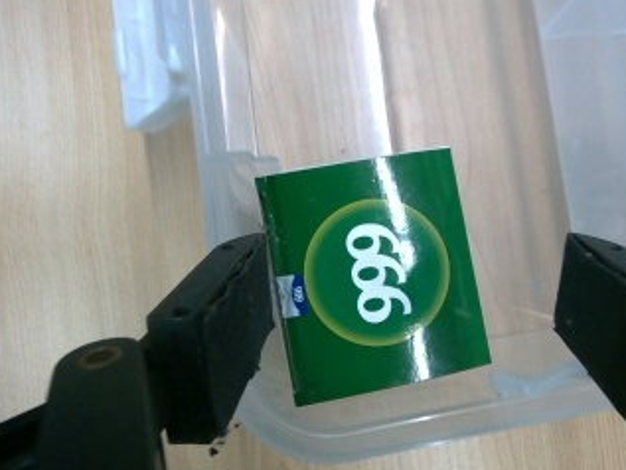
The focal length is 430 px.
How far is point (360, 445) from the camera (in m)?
0.137
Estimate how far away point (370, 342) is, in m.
0.158
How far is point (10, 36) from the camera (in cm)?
22.4
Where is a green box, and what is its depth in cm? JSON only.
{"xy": [362, 218], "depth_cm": 16.0}
